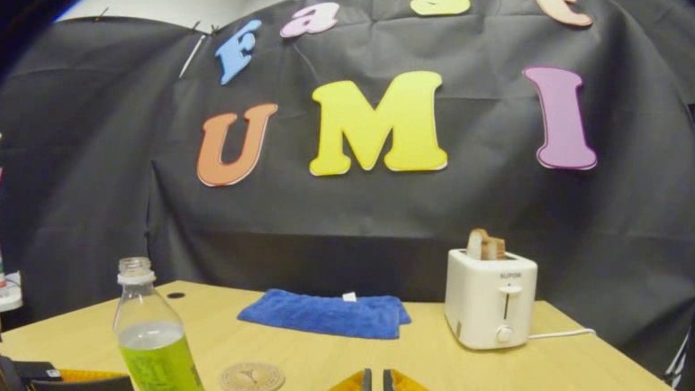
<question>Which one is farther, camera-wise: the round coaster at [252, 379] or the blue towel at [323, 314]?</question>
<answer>the blue towel</answer>
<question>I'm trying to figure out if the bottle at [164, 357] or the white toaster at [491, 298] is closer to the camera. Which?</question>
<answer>the bottle</answer>
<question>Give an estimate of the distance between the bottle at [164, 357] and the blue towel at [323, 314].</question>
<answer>0.426m</answer>
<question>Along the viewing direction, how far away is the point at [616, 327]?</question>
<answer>0.382m</answer>
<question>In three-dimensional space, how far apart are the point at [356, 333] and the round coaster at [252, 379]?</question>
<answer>0.225m</answer>
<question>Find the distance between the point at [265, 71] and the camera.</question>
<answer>0.929m</answer>
